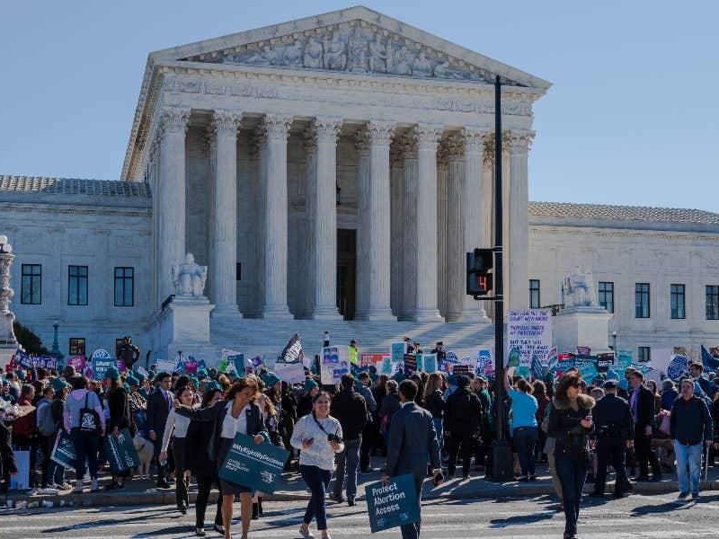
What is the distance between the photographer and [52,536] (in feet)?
47.3

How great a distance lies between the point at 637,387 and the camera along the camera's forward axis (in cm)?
2010

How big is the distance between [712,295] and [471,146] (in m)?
21.0

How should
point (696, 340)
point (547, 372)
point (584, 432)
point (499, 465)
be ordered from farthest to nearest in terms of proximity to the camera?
point (696, 340) > point (547, 372) > point (499, 465) > point (584, 432)

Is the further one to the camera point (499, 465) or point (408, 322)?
point (408, 322)

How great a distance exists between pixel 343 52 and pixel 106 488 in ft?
123

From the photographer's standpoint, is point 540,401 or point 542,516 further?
point 540,401

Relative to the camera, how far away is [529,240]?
214ft

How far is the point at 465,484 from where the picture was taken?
67.4ft

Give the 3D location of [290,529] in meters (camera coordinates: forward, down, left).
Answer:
(15.32, 3.22, 0.85)

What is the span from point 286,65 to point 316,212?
6.45m

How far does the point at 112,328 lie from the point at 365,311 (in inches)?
486

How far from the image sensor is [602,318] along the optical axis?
5201 centimetres

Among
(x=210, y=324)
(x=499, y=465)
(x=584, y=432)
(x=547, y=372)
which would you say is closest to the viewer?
(x=584, y=432)

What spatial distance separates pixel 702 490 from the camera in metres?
20.4

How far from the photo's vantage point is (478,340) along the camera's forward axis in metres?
52.3

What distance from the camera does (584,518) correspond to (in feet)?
53.6

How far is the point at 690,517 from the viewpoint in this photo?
1650 cm

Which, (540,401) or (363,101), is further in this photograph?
(363,101)

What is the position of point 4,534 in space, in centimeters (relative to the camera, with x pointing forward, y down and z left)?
(1467, 316, 423)

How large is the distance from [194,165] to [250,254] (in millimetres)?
4943

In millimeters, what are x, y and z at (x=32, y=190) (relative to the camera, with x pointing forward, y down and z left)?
(58665, -3754, 15587)

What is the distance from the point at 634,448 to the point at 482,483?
110 inches
